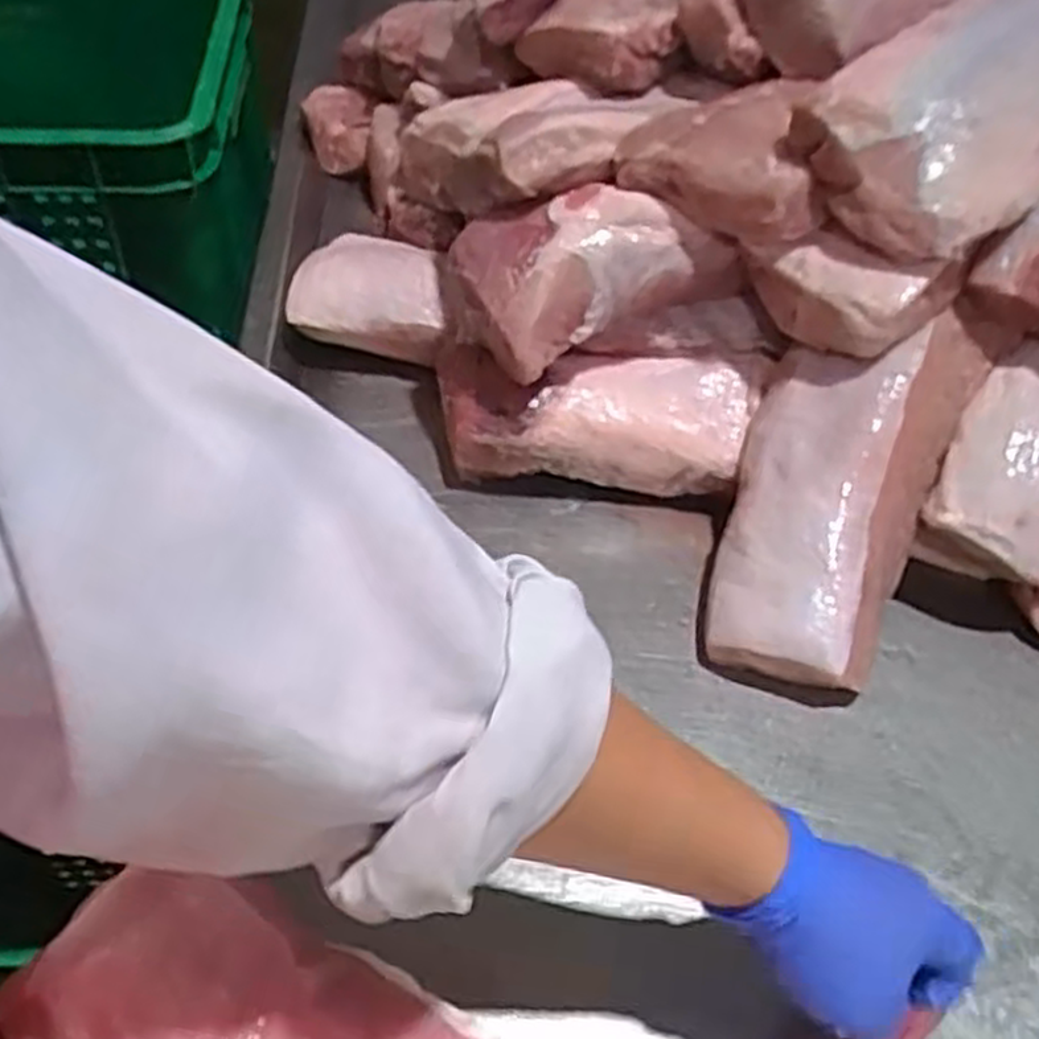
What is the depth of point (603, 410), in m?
0.711
